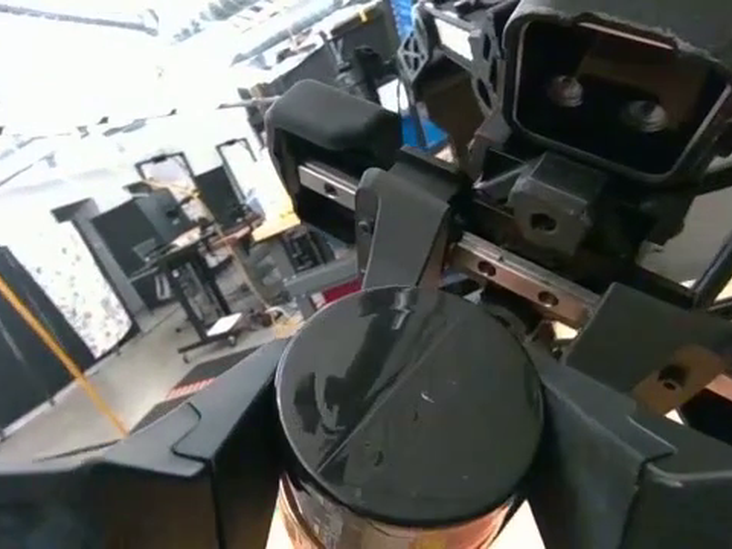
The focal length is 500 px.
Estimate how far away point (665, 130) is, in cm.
11.2
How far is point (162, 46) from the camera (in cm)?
468.9
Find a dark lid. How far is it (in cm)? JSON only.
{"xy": [407, 380], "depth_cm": 8.3}
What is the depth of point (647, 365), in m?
0.110
